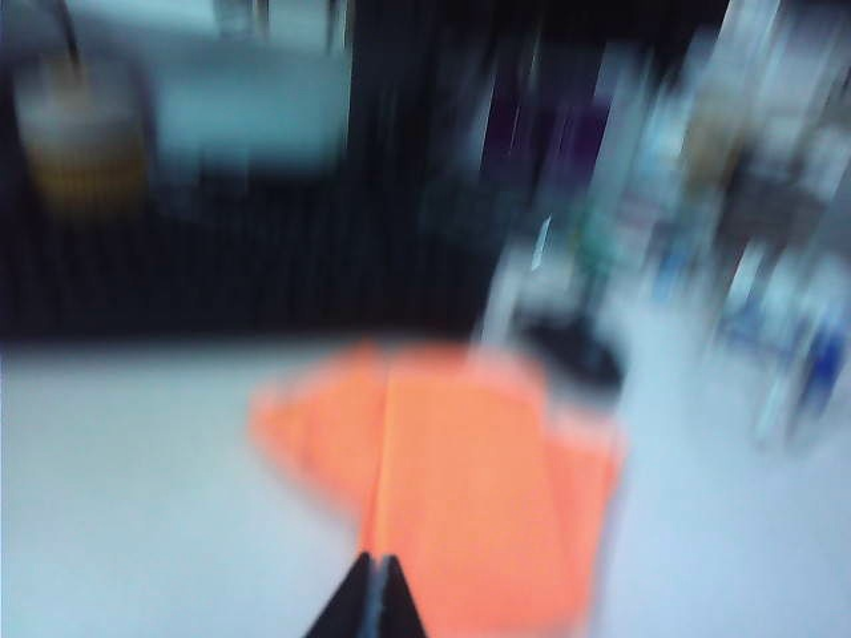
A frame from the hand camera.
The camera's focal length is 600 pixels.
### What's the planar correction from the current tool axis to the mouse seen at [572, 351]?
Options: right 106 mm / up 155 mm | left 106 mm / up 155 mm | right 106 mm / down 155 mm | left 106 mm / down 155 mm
right 106 mm / down 155 mm

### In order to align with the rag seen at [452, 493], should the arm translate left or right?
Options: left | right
right

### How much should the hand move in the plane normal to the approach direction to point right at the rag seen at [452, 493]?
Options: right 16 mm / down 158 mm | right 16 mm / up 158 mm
right 16 mm / down 158 mm

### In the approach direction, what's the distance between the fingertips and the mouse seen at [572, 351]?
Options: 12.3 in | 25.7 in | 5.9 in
12.3 in

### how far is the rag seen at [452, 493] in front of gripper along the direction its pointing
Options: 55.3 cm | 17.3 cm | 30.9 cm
17.3 cm

